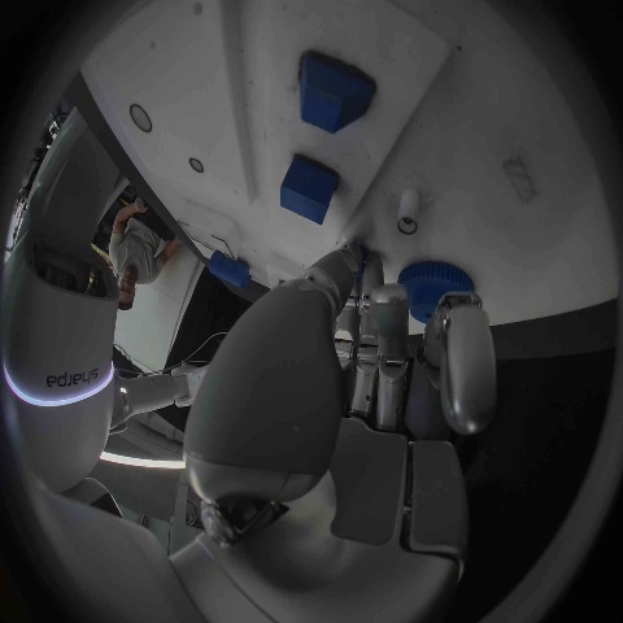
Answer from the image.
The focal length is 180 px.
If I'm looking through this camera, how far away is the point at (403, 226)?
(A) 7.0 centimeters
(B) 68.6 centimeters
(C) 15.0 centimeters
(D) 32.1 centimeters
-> (A)
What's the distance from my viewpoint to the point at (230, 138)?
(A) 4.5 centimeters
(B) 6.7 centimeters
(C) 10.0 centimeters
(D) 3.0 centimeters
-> (B)
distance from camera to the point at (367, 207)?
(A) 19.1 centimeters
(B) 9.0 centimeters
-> (B)
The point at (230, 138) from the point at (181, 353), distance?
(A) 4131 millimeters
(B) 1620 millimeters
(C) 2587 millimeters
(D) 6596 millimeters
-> (B)
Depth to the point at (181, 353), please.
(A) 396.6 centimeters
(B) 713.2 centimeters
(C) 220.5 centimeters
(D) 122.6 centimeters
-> (D)
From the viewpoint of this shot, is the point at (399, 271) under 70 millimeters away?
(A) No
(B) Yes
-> (A)
